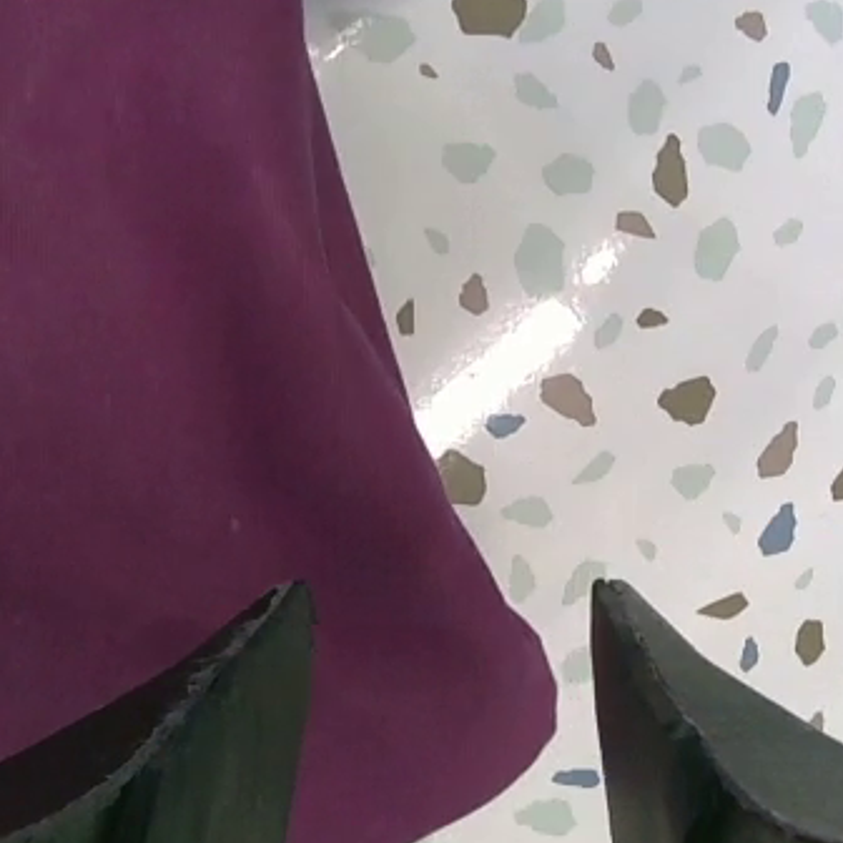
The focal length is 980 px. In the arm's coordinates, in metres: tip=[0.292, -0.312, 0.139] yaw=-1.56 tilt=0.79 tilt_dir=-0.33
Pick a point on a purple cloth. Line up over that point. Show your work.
Purple cloth: at (48, 387)
Going straight down, the gripper lands at: (354, 502)
Gap right in the picture ~ -0.063 m
Gap up in the picture ~ 0.027 m
Picture right, in the arm's axes = (cos(yaw), sin(yaw)) = (cos(-1.56), sin(-1.56)) = (0.011, -1.000)
Picture up, in the arm's axes = (-sin(yaw), cos(yaw)) = (1.000, 0.011)
Move = gap right * picture right + gap up * picture up = -0.063 * (0.011, -1.000) + 0.027 * (1.000, 0.011) = (0.026, 0.063) m
Target = tip + move = (0.292, -0.312) + (0.026, 0.063) = (0.318, -0.249) m
Distance to move = sqrt(0.026**2 + 0.063**2) = 0.068 m
Lined up already (within 0.02 m)? 0.068 >= 0.02, so no
